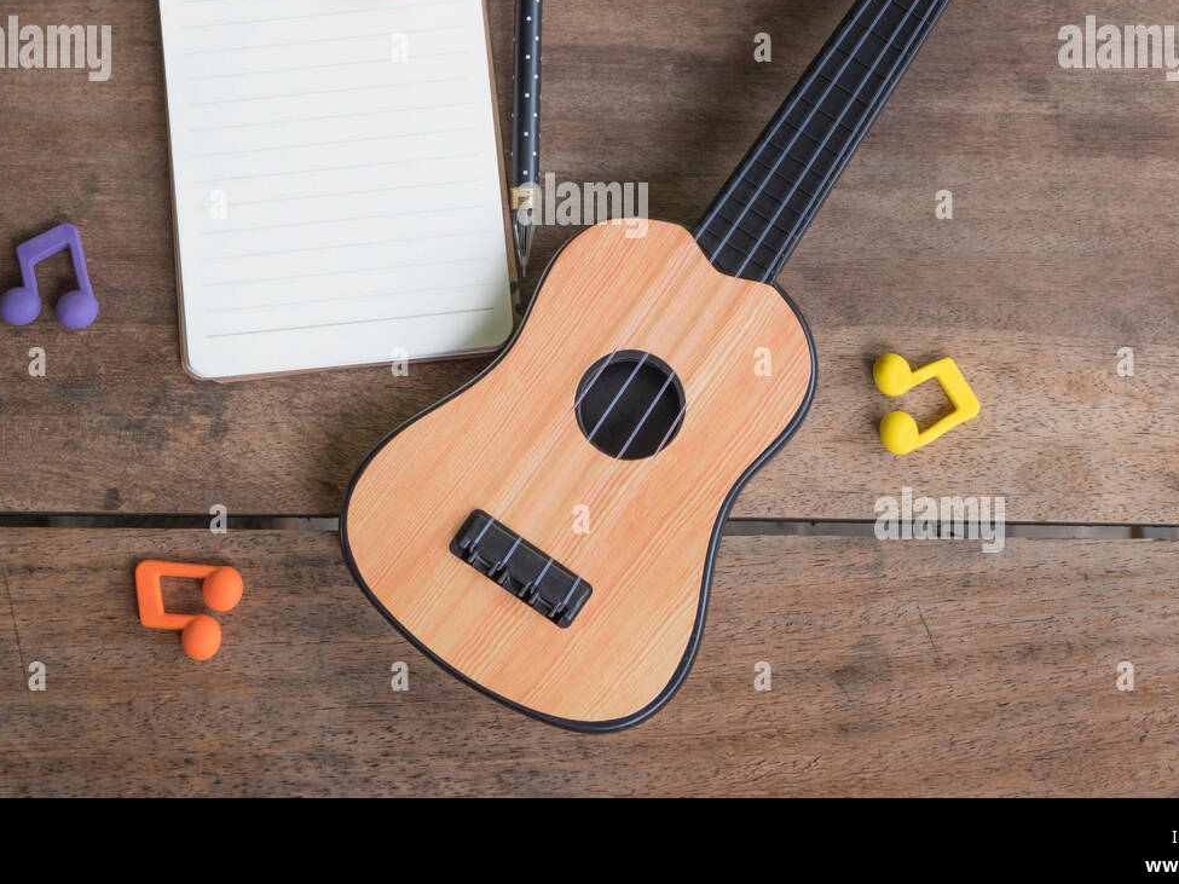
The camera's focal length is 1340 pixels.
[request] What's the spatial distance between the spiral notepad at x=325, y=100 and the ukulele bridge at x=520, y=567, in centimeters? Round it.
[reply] The distance is about 13 centimeters.
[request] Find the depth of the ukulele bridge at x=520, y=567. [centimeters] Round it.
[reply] The camera is 32 centimeters from the ukulele bridge at x=520, y=567.
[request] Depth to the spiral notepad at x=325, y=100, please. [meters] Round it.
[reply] Estimated at 0.34 meters.
